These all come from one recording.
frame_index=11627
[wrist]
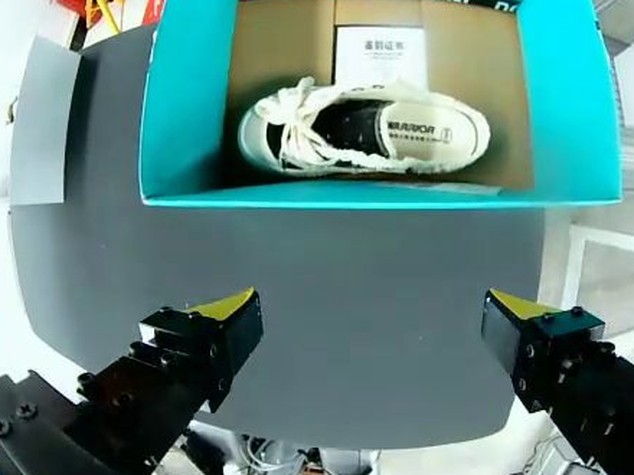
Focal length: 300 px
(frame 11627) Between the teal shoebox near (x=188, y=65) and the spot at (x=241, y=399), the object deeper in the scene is the spot at (x=241, y=399).
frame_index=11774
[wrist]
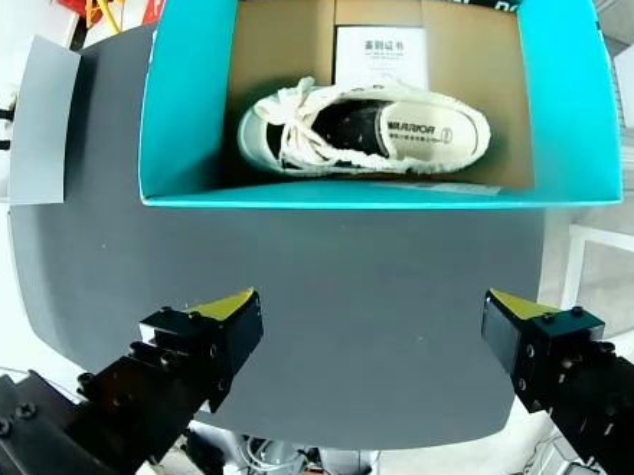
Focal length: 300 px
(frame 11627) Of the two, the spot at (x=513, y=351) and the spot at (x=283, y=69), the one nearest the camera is the spot at (x=513, y=351).
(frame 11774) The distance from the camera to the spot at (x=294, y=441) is 0.428 meters.
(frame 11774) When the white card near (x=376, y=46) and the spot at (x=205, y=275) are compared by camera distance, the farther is the spot at (x=205, y=275).
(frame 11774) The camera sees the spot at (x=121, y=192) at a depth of 0.406 meters.
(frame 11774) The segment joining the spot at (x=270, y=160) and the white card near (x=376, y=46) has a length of 0.189 meters.
